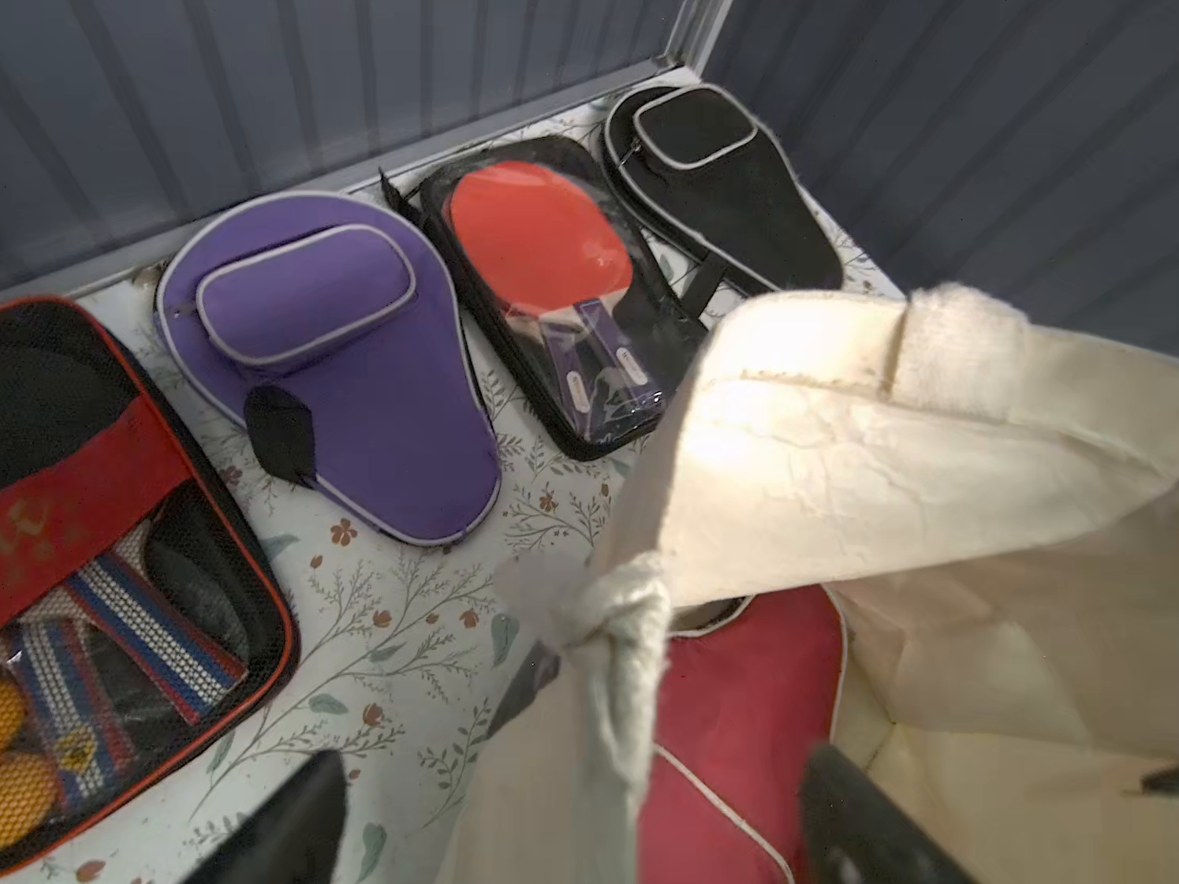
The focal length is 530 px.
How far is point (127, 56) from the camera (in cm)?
31.7
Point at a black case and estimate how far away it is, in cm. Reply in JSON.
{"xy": [714, 180], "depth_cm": 51.8}
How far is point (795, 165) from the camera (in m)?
0.643
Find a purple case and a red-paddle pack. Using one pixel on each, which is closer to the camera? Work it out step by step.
Purple case: at (337, 352), depth ≈ 37.7 cm
Red-paddle pack: at (551, 272), depth ≈ 43.3 cm
Depths: 37.7 < 43.3
Closer: purple case
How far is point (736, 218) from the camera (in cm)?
50.8
